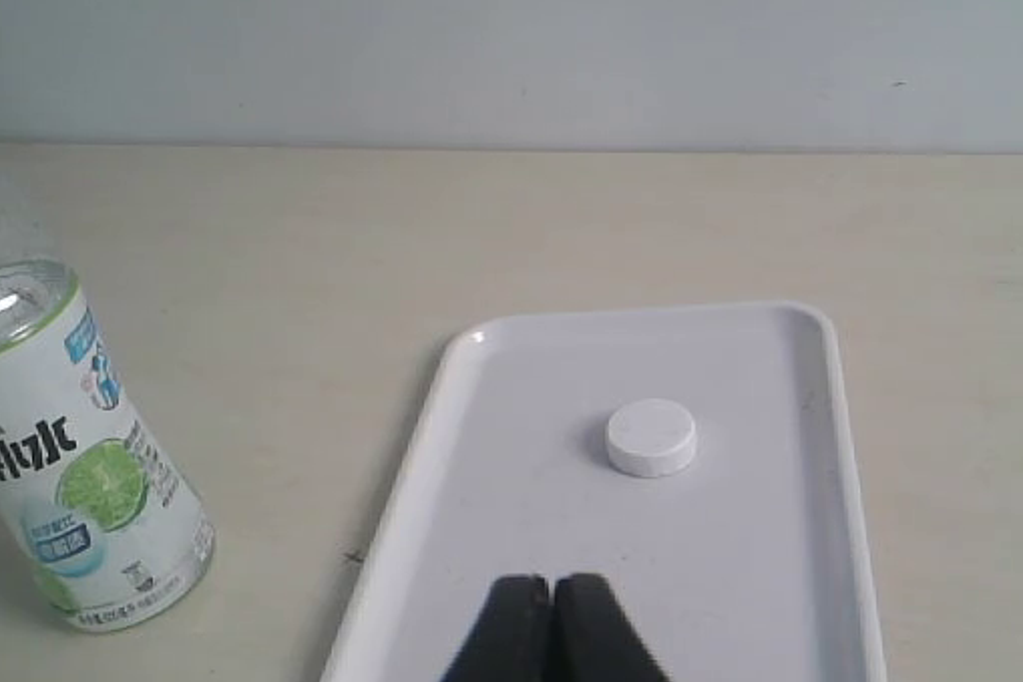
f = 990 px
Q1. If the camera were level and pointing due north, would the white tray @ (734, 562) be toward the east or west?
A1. east

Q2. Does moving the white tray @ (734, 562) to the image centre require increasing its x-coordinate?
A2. no

